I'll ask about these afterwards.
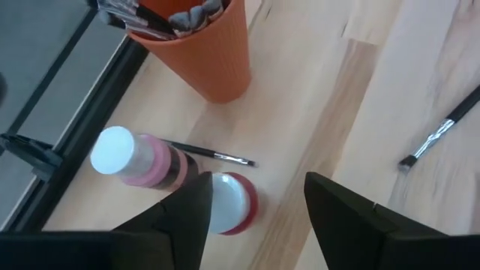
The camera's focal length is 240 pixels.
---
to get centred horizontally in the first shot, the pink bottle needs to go right.
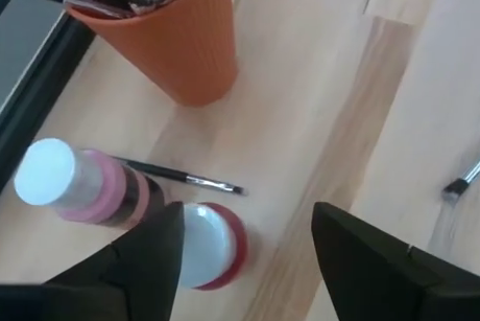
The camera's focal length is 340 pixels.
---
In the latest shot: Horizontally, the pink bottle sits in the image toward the left.
